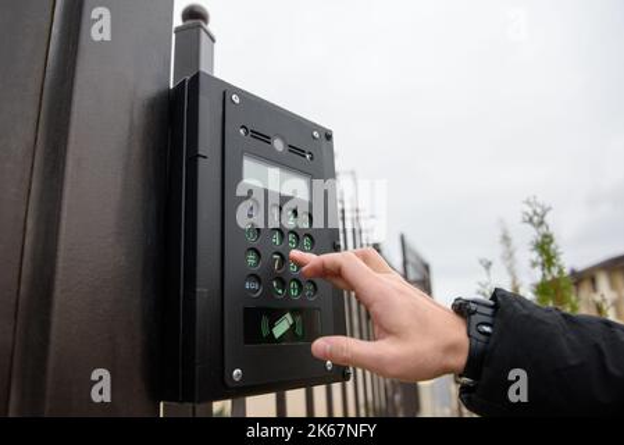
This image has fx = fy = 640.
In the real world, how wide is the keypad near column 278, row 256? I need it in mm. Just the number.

80

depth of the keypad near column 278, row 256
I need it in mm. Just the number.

554

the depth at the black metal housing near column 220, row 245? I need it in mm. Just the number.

506

